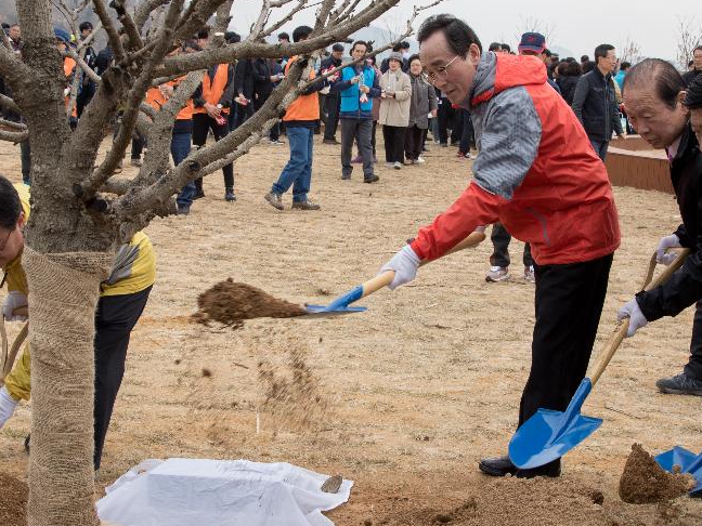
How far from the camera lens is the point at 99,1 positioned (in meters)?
1.74

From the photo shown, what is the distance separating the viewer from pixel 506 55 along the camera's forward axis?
13.6ft

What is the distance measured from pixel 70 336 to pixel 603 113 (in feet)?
28.9

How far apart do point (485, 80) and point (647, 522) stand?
77.5 inches

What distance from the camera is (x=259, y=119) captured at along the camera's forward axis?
2.32 m

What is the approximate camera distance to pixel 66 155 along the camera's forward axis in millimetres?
2258

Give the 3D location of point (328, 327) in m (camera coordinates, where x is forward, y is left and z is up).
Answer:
(6.85, 0.16, -0.47)

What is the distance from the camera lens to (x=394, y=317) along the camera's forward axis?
7.15m

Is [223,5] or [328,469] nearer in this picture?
[223,5]

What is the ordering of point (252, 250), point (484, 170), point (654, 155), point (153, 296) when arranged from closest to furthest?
point (484, 170) < point (153, 296) < point (252, 250) < point (654, 155)

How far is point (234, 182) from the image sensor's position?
1390cm

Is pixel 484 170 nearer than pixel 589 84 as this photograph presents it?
Yes

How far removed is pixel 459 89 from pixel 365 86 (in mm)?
10369

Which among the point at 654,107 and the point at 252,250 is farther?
the point at 252,250

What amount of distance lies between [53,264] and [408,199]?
36.7 ft

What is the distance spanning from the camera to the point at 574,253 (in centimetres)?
405

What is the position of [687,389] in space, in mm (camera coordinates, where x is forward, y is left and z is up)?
(5648, -2019, -756)

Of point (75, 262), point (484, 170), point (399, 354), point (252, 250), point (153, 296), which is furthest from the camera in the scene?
point (252, 250)

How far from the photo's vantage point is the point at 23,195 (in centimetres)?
374

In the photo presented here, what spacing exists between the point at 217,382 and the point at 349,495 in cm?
172

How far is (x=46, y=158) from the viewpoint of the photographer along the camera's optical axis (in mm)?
2284

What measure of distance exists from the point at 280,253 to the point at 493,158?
5298 millimetres

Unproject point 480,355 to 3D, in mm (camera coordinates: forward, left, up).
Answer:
(6292, -867, -619)
